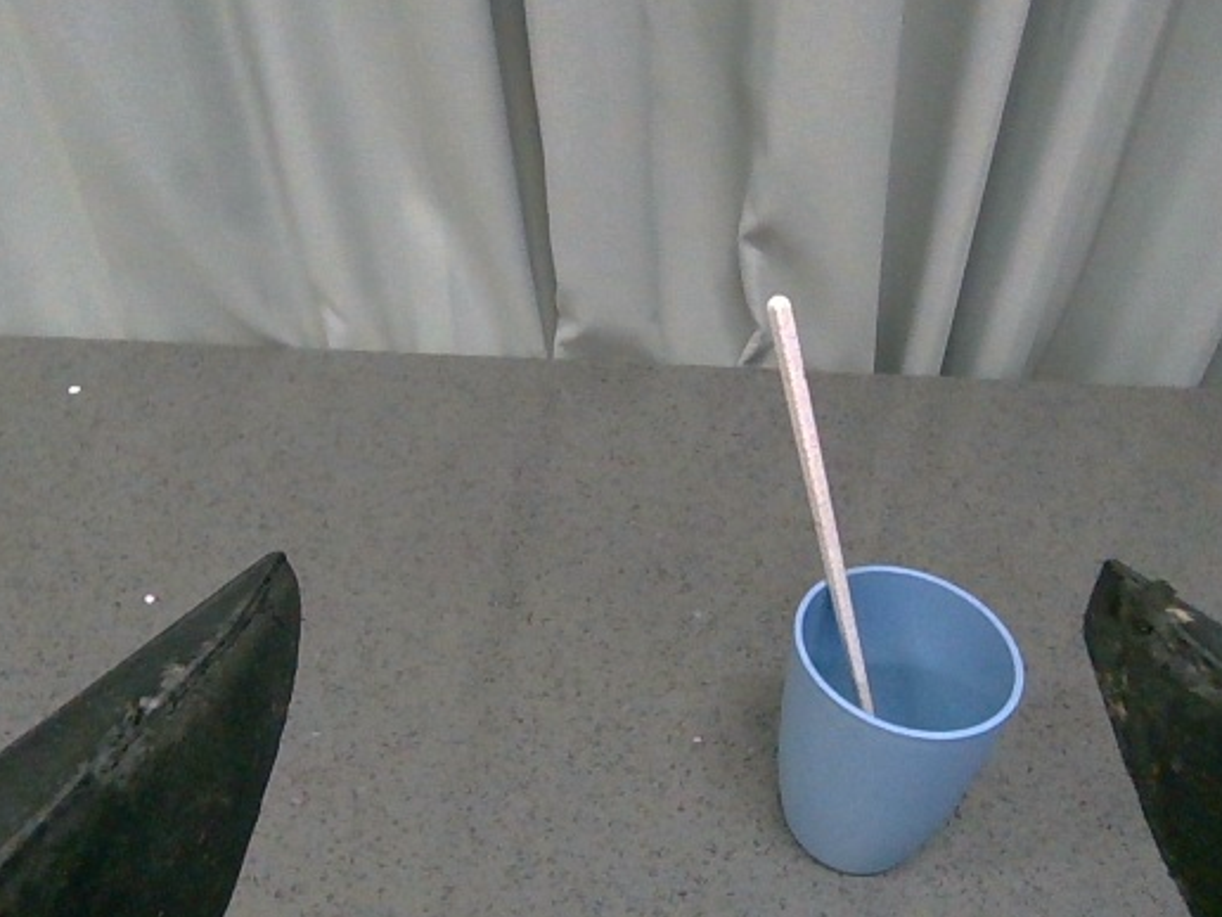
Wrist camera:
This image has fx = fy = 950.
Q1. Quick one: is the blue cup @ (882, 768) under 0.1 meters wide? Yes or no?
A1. yes

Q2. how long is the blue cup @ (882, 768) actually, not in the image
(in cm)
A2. 11.9 centimeters

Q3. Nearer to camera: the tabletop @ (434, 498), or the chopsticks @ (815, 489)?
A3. the chopsticks

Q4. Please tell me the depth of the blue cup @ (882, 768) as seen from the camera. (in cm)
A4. 31.9 centimeters

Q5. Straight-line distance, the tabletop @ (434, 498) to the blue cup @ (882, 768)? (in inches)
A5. 12.3 inches

